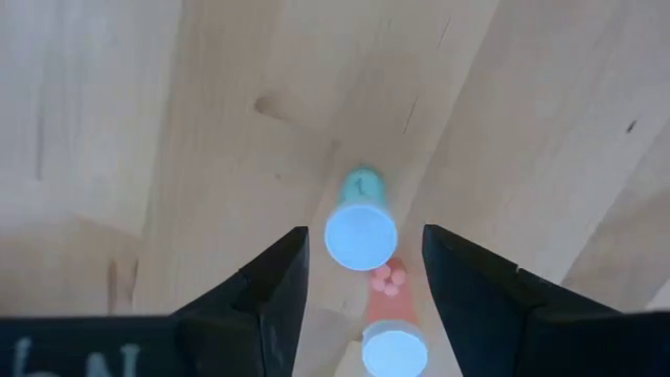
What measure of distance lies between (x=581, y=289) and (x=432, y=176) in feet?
0.334

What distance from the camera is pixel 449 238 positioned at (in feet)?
0.316

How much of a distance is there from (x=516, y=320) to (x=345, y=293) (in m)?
0.140

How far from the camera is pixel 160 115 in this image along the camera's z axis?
17.7 centimetres

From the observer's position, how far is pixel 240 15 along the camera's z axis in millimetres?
161

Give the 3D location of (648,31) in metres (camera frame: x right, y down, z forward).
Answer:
(0.136, -0.067, 0.145)

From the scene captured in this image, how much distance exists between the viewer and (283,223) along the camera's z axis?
0.610ft

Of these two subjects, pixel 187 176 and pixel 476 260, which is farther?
pixel 187 176

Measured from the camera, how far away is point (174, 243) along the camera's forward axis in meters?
0.196

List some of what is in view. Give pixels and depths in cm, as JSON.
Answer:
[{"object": "pale green bottle", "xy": [360, 226], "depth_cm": 12.3}, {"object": "reddish bottle", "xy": [389, 313], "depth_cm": 15.5}]

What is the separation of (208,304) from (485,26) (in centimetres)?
15.8

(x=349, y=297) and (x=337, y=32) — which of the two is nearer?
(x=337, y=32)

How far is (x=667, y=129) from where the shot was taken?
15.4 centimetres

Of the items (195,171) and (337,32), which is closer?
(337,32)

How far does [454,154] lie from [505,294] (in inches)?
4.39

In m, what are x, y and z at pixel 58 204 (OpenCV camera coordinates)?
(-0.164, 0.011, 0.198)

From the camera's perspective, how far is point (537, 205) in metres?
0.169

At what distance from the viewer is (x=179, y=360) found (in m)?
0.035
